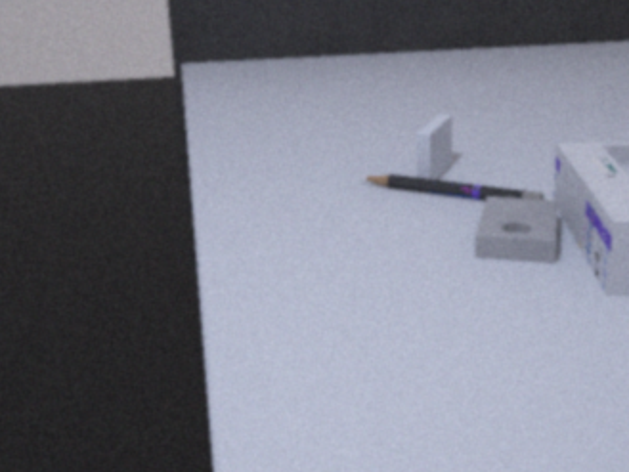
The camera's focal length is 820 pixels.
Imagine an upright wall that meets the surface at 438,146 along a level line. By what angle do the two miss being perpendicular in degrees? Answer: 90 degrees.
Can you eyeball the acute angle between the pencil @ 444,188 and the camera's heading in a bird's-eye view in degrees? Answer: 60 degrees.
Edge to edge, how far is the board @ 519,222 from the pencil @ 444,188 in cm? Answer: 1.7 centimeters.
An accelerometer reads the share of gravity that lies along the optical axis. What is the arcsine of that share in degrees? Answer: 22 degrees.
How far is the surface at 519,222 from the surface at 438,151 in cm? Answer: 12.4 centimeters.
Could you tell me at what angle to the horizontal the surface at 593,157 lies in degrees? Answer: 0 degrees.
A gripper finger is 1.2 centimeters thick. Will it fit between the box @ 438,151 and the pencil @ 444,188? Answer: Nope.
